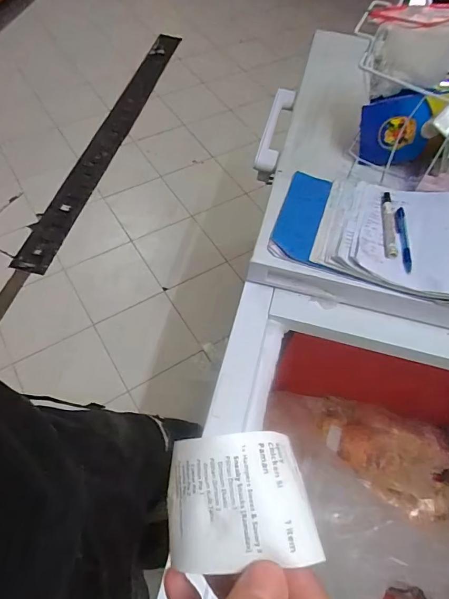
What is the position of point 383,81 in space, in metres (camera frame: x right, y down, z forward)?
(0.263, -0.360, 0.658)

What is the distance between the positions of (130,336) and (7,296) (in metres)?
0.503

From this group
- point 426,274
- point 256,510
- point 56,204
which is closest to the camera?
point 256,510

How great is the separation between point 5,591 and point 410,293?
597 mm

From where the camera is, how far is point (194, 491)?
186 mm

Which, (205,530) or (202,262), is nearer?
(205,530)

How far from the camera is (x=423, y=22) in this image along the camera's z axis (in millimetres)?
606

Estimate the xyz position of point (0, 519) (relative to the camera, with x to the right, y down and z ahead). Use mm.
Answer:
(-146, 142, 258)

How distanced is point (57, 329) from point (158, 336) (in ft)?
1.226

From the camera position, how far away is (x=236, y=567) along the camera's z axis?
17.1cm

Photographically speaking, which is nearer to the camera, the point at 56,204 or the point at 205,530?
the point at 205,530

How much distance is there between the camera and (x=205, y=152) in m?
2.036

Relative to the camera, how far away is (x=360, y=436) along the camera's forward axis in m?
0.950

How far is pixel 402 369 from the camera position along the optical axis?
113.5cm

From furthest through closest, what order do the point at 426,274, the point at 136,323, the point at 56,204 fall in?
1. the point at 56,204
2. the point at 136,323
3. the point at 426,274

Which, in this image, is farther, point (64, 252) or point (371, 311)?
point (64, 252)

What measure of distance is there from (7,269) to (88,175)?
25.64 inches

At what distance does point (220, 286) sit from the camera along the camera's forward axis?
157.7cm

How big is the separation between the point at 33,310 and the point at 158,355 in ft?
1.649

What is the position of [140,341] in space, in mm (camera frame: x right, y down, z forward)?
(-314, 158, 1487)

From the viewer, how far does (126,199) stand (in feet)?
5.905

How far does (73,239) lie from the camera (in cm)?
168.3

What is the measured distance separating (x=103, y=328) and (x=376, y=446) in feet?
3.340
